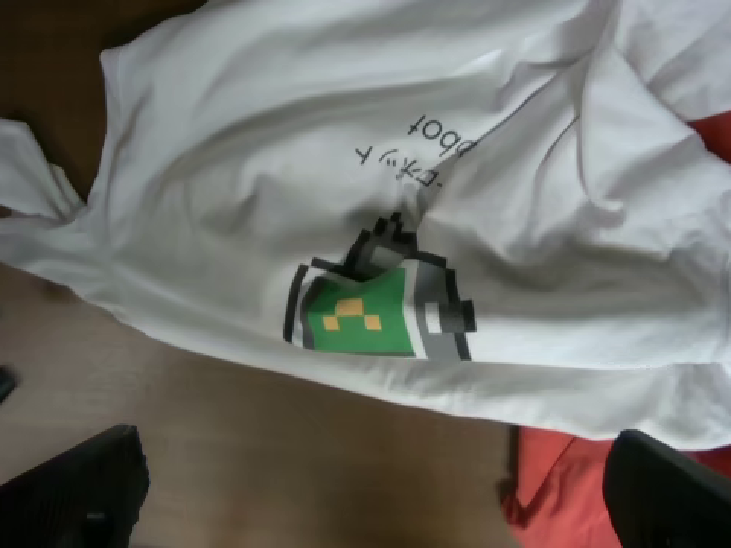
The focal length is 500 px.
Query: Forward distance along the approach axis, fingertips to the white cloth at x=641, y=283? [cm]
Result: Approximately 17.2 cm.
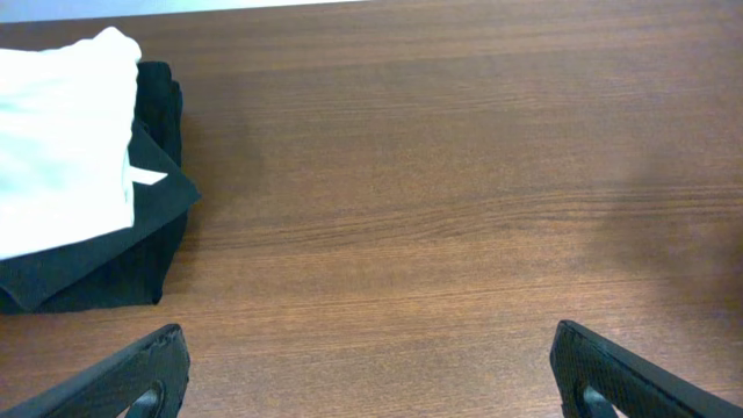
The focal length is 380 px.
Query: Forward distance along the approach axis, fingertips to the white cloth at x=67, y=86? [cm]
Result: Approximately 28.1 cm.
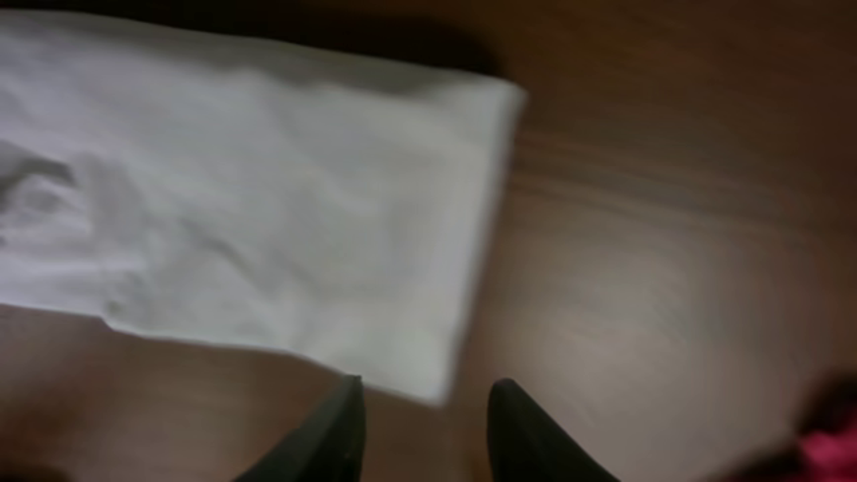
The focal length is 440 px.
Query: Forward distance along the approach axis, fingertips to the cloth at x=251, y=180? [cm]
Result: Approximately 12.8 cm.
